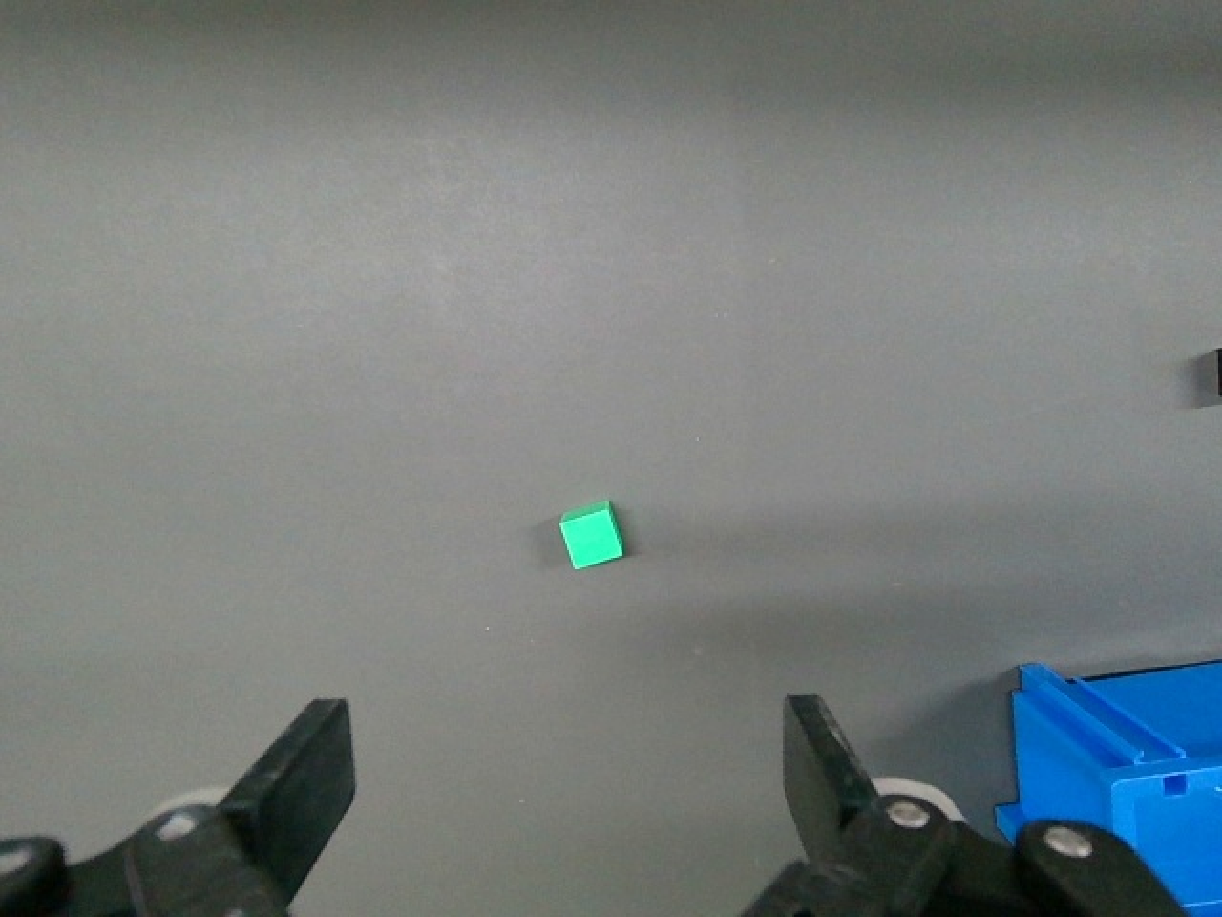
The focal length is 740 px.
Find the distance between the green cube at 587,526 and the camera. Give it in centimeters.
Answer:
52.0
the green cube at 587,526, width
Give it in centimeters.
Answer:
3.7
